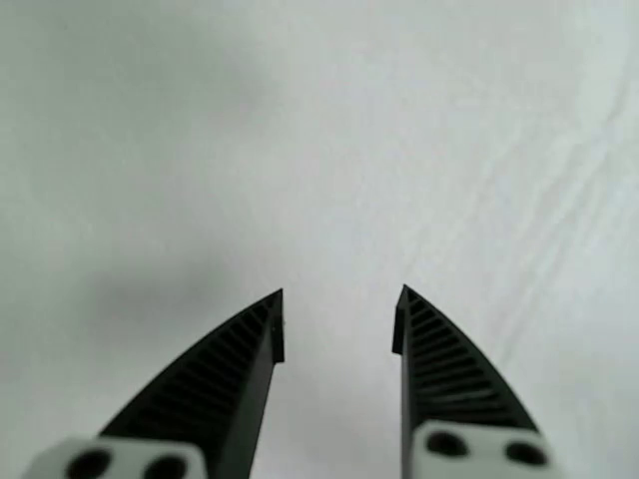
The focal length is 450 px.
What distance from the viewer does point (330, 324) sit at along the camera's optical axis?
0.224 metres

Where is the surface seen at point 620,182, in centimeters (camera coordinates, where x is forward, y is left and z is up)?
(19.6, -13.0, 2.5)

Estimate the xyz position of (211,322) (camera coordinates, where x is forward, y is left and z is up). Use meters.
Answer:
(0.232, 0.055, -0.043)

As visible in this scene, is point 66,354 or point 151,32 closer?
point 151,32

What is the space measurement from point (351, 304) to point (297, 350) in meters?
0.038

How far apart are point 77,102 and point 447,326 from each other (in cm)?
20.1

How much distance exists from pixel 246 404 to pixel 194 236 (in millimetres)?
140

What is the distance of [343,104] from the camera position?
20.0 cm

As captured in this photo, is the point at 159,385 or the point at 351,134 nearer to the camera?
the point at 159,385

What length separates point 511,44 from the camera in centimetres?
18.8

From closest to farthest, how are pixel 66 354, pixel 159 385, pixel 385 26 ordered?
1. pixel 159 385
2. pixel 385 26
3. pixel 66 354

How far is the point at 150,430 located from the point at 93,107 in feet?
0.594

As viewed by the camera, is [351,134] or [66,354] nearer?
[351,134]

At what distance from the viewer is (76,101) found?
0.216 metres

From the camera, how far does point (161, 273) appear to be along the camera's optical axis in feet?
0.753

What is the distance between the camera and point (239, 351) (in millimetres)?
108

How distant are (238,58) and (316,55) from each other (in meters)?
0.035

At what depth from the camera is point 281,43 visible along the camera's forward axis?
0.197m

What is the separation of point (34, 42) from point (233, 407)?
0.211 metres

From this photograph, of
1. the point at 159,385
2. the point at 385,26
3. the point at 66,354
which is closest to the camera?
the point at 159,385

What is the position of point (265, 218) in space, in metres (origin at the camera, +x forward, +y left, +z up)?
(0.216, 0.026, 0.010)

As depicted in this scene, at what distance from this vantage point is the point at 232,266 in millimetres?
224

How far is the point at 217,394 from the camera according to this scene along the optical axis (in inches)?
3.64
